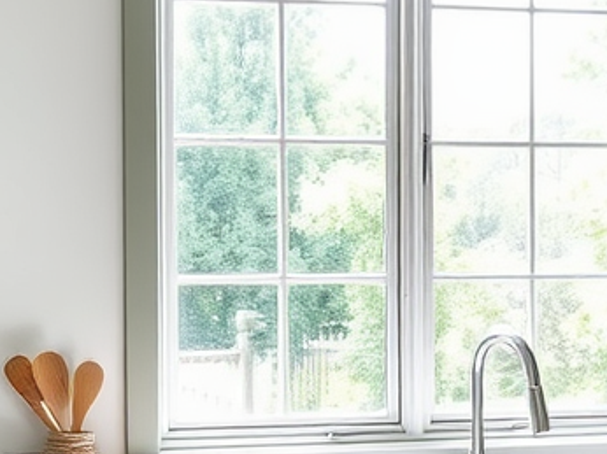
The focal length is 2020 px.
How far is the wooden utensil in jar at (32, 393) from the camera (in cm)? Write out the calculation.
Endpoints: (17, 354), (53, 432)
Actual size: about 17.4 cm
Size in pixels = sqrt((53 - 17)^2 + (432 - 354)^2) = 86 px
Depth = focal length * actual size / size in pixels = 2020 * 17.4 / 86 = 408.7 cm
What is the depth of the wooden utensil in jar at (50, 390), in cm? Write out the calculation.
Endpoints: (48, 350), (57, 431)
Actual size: about 16.9 cm
Size in pixels = sqrt((57 - 48)^2 + (431 - 350)^2) = 81 px
Depth = focal length * actual size / size in pixels = 2020 * 16.9 / 81 = 421.5 cm
